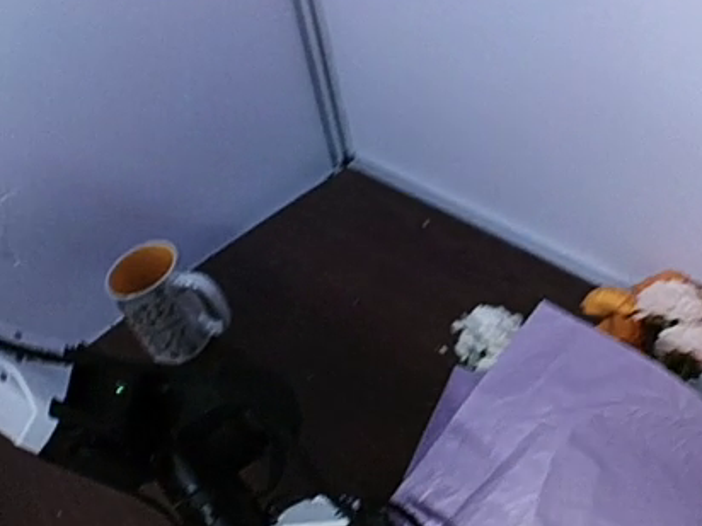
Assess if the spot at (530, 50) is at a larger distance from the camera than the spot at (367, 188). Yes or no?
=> no
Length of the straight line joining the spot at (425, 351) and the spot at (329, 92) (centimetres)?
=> 46.8
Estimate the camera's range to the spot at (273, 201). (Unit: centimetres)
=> 92.0
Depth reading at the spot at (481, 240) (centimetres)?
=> 70.5
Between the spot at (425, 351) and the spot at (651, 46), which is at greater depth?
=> spot at (425, 351)
